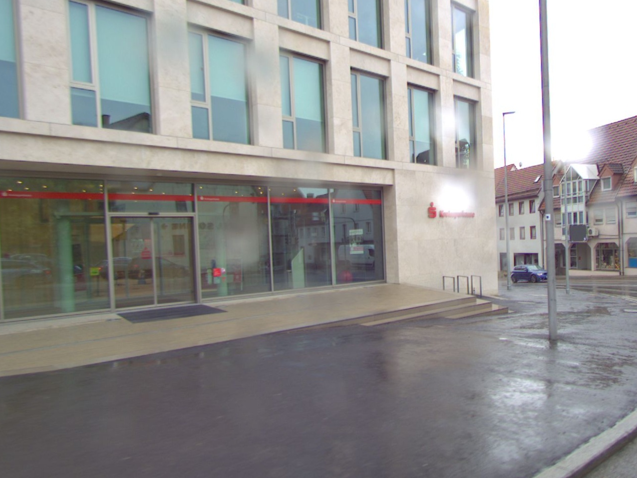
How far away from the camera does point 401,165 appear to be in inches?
704

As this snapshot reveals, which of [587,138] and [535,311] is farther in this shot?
[587,138]

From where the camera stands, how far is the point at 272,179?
1583cm

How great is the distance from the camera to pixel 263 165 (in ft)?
47.8

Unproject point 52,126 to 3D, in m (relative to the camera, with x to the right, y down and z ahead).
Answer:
(-5.69, -2.33, 11.39)

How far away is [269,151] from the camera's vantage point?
14.6 metres

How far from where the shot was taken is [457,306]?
12.0m

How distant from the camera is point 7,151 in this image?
36.1ft

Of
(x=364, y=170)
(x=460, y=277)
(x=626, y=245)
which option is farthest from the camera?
(x=626, y=245)

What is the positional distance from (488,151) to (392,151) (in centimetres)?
578

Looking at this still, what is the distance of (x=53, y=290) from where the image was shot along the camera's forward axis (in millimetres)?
12647

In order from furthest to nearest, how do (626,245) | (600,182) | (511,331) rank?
(600,182) → (626,245) → (511,331)

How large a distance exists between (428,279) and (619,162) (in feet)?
112

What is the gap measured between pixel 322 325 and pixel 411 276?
8.78 metres

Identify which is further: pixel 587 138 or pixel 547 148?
pixel 587 138

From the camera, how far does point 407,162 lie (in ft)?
59.2

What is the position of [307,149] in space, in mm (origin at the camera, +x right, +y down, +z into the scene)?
(-302, -2636, 15462)

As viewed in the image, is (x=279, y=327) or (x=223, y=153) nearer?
(x=279, y=327)

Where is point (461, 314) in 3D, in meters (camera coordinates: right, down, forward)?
(3.40, 1.73, 11.48)

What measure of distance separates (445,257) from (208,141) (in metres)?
10.3

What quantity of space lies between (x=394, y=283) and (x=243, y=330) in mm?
9026

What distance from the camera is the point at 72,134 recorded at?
38.2ft

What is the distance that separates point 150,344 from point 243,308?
14.8 feet
